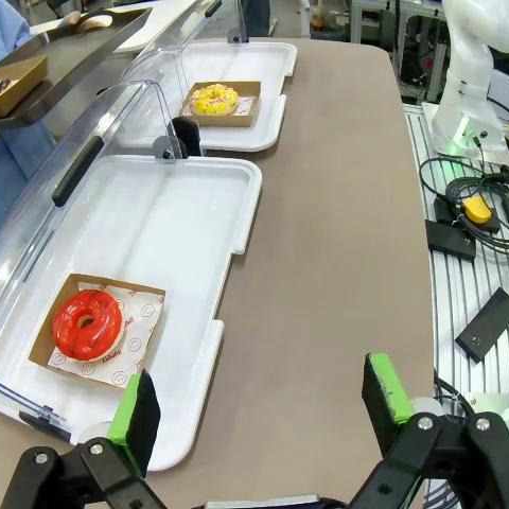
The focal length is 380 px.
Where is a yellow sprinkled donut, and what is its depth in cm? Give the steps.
Pixel: (216, 100)
Edge pixels: (191, 99), (238, 99)
Span in the image = 238 - 191 = 47 px
Actual span ~ 9.0 cm
Distance = focal length * actual span / span in the image = 380 * 9.0 / 47 = 72.8 cm
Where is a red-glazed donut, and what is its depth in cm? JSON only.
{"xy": [89, 320], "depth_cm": 44.4}
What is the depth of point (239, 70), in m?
0.820
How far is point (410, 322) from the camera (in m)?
0.427
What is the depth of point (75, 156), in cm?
35.5
